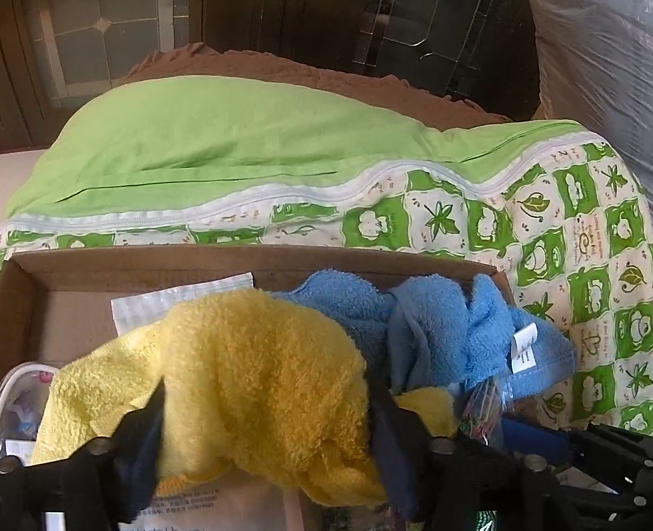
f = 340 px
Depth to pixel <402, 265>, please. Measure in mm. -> Approx. 183 mm.
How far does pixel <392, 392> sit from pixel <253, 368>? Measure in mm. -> Approx. 69 mm.
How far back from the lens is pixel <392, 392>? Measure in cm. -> Approx. 13.1 cm.
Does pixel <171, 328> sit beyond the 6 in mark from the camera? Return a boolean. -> False
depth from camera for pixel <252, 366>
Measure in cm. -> Approx. 8.7 cm.
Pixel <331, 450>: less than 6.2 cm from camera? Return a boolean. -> False
